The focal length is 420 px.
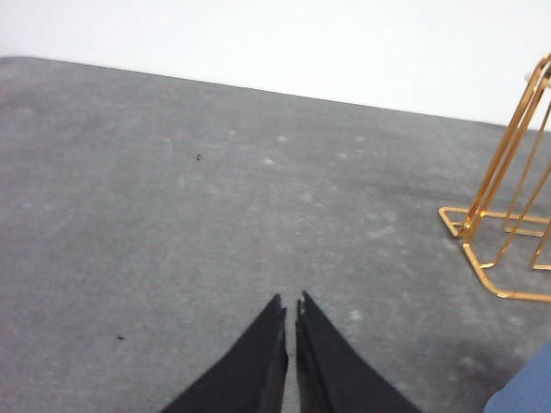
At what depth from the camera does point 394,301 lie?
0.311 m

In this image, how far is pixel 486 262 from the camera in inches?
14.52

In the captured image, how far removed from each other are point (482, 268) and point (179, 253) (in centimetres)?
25.5

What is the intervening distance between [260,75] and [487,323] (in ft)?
1.744

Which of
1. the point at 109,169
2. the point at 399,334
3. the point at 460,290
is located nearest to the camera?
the point at 399,334

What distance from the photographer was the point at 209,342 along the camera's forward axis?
0.259 m

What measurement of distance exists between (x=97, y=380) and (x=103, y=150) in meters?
0.281

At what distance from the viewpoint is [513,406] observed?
0.706 feet

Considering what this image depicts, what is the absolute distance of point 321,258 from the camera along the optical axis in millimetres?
344

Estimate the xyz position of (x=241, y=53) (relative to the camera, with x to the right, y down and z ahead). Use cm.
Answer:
(-5.5, -24.7, 68.5)

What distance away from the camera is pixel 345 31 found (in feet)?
2.176

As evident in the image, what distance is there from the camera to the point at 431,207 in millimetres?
444

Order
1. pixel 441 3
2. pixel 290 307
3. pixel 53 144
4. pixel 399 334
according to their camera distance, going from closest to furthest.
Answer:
pixel 290 307 < pixel 399 334 < pixel 53 144 < pixel 441 3

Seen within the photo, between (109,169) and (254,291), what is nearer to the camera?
(254,291)

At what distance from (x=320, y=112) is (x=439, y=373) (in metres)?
0.472

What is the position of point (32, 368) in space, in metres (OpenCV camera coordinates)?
(-0.129, 0.087, 0.230)

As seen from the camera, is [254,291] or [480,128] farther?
[480,128]

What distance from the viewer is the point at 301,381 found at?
104 mm

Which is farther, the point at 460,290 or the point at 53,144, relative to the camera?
the point at 53,144

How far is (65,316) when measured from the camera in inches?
10.35

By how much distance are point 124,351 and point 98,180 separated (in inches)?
7.97

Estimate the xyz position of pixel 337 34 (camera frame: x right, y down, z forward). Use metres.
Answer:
(0.099, -0.272, 0.666)
